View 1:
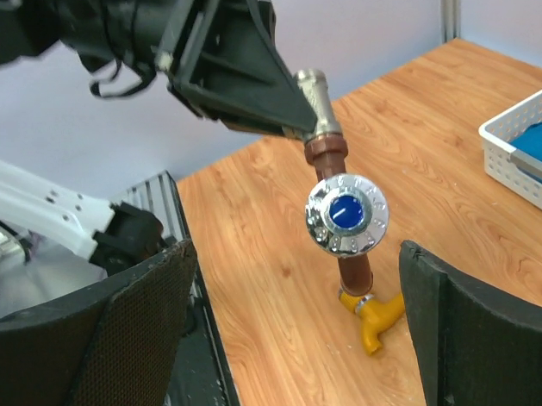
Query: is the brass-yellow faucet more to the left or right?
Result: right
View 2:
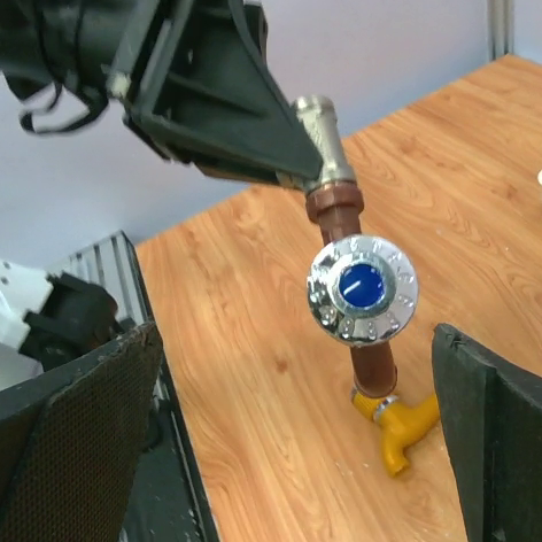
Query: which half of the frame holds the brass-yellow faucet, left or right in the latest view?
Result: right
